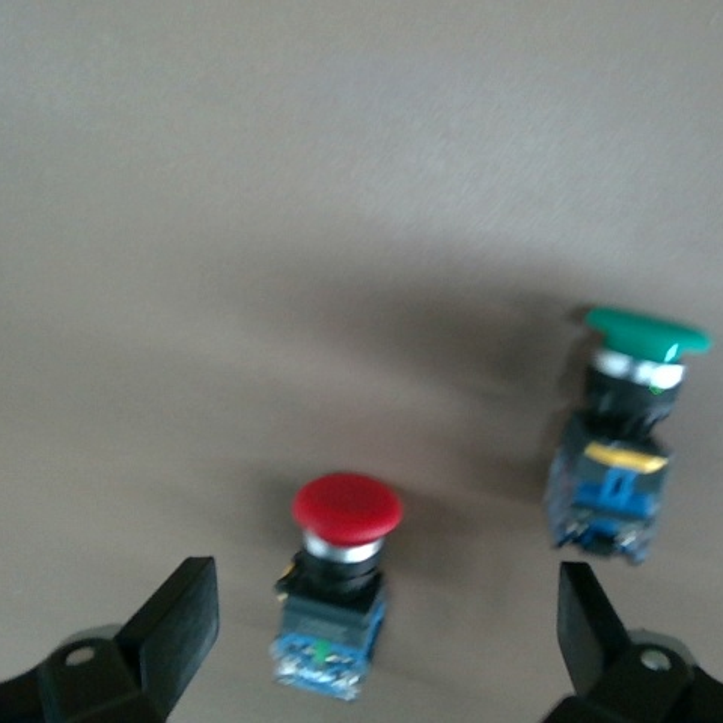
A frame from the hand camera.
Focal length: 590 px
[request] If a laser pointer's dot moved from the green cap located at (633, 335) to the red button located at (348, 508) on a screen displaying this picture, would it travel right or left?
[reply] left
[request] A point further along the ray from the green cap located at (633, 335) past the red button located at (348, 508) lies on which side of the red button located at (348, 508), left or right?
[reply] left
